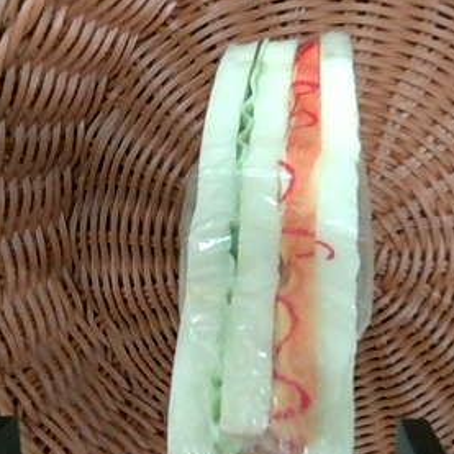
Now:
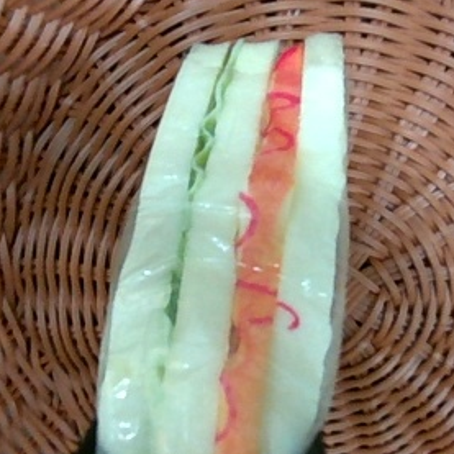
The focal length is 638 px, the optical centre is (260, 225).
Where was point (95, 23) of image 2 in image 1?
[136, 27]
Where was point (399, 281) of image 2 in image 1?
[400, 230]
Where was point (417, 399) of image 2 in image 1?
[421, 333]
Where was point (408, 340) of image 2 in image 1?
[411, 282]
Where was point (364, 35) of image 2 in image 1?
[360, 25]
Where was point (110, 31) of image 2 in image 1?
[148, 34]
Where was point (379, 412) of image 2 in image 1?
[389, 346]
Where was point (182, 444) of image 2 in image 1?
[237, 340]
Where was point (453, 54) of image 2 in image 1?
[434, 38]
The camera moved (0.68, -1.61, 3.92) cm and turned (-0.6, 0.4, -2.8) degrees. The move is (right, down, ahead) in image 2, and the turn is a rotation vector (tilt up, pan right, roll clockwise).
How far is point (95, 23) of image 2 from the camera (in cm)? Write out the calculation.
Match in image 1: (136, 27)
Lens distortion: small
With the camera's turn undone = (136, 27) rotated by (0.6, -0.4, 2.8) degrees = (141, 13)
Shift in x = 141 - 95 = 46 px
Pixels from centre = 141 - 260 = -119 px
Depth = (focal length * move right - pixels from centre * move ahead) / shift = (638 * 0.68 - (-119) * 3.92) / 46 = (433.84 - (-466.48)) / 46 = 900.32 / 46 = 19.6 cm
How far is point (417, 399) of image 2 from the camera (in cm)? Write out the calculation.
Match in image 1: (421, 333)
Lens distortion: small
With the camera's turn undone = (421, 333) rotated by (0.6, -0.4, 2.8) degrees = (411, 334)
Shift in y = 334 - 399 = -65 px
Pixels from centre = 334 - 225 = 109 px
Depth = (focal length * move down - pixels from centre * move ahead) / shift = (638 * (-1.61) - 109 * 3.92) / (-65) = (-1027.18 - 427.28) / (-65) = -1454.46 / (-65) = 22.4 cm
